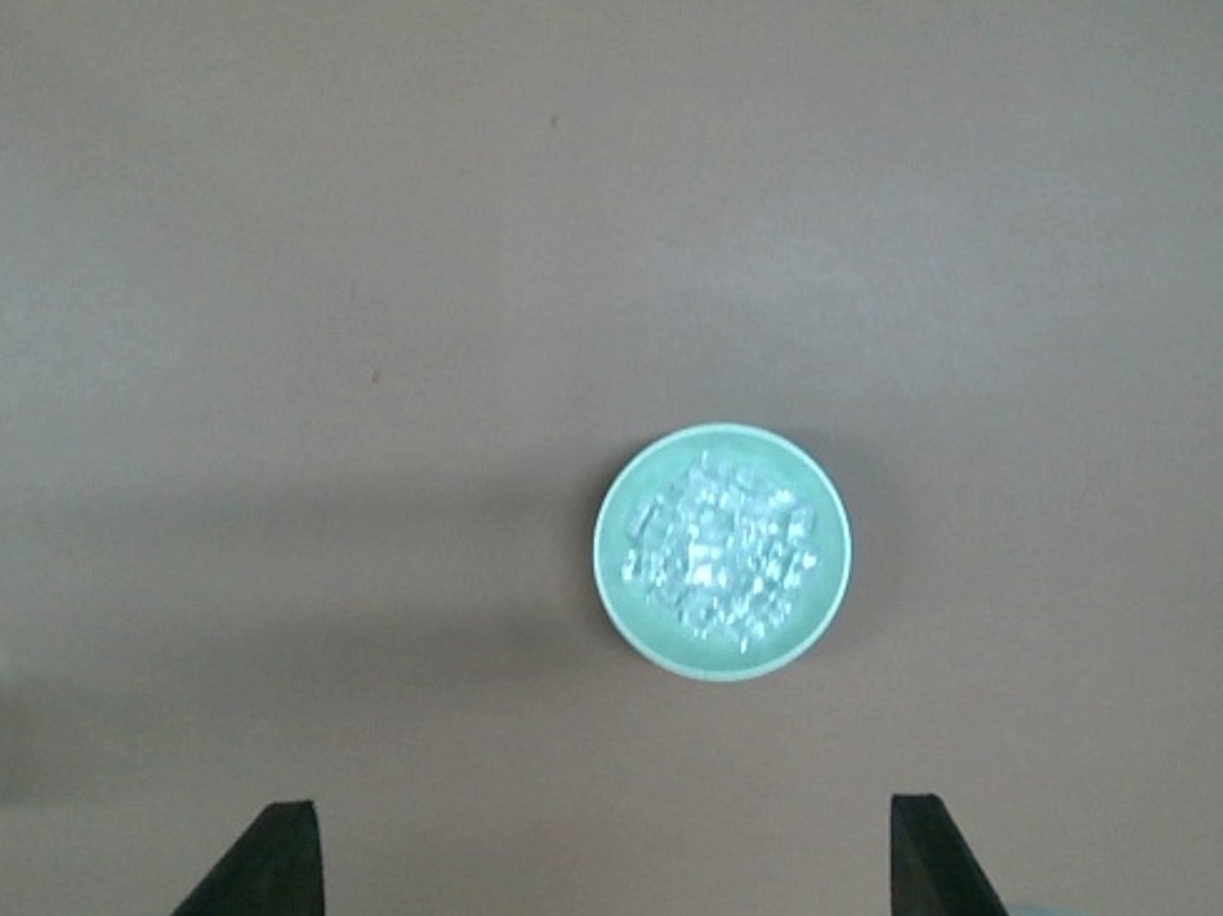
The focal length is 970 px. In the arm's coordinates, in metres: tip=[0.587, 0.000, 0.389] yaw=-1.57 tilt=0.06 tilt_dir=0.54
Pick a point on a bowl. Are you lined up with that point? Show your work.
Bowl: pixel (722, 555)
Spot straight below the gripper: (663, 526)
Offset right in the picture: about 0.032 m
Offset up in the picture: about -0.017 m
Picture right, in the arm's axes = (cos(yaw), sin(yaw)) = (cos(-1.57), sin(-1.57)) = (0.001, -1.000)
Picture up, in the arm's axes = (-sin(yaw), cos(yaw)) = (1.000, 0.001)
Move = offset right * picture right + offset up * picture up = 0.032 * (0.001, -1.000) + (-0.017) * (1.000, 0.001) = (-0.017, -0.032) m
Goal = tip + move = (0.587, 0.000) + (-0.017, -0.032) = (0.570, -0.032) m
Length of the move = sqrt((-0.017)^2 + (-0.032)^2) = 0.036 m
Lined up (within 0.02 m)? 0.036 >= 0.02, so no
